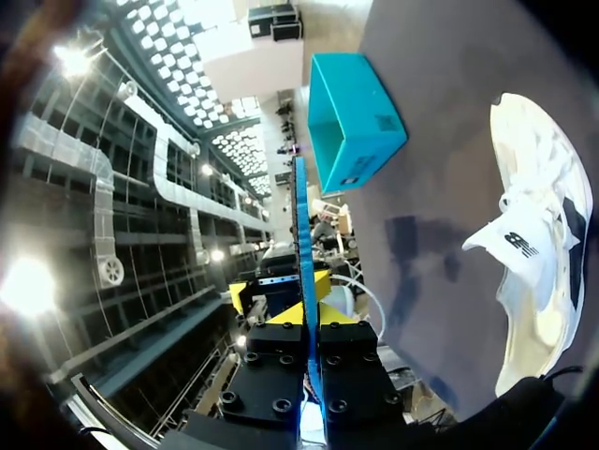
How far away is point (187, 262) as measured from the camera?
5.550 m

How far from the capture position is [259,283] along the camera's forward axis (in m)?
0.257

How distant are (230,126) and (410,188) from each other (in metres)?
8.329

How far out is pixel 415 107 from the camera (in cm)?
28.3

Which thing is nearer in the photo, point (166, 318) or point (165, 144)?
point (166, 318)

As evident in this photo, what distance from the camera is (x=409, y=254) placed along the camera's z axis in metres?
0.453

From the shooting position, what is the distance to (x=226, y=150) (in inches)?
289.14

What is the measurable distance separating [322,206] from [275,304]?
2.184 meters

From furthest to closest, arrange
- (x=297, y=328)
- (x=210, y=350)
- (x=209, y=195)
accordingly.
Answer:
(x=209, y=195) → (x=210, y=350) → (x=297, y=328)

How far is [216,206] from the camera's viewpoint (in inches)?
279.75

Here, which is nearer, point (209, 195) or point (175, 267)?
point (175, 267)

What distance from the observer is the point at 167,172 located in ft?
15.984

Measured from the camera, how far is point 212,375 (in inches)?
195.66

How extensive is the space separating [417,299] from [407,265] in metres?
0.095

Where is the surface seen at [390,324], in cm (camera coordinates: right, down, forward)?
(29.4, 35.5, 63.9)

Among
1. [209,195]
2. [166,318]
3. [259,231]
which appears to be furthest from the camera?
[259,231]

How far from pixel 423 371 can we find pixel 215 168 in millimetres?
8853

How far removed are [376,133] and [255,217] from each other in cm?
828.6

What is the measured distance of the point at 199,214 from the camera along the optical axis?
6.521m

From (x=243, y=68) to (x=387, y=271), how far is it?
5815mm

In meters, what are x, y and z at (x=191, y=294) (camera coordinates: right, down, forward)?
(-4.053, 2.151, 5.432)

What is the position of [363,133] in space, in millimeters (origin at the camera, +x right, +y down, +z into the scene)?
(95, -181, 329)

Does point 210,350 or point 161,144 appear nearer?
point 161,144
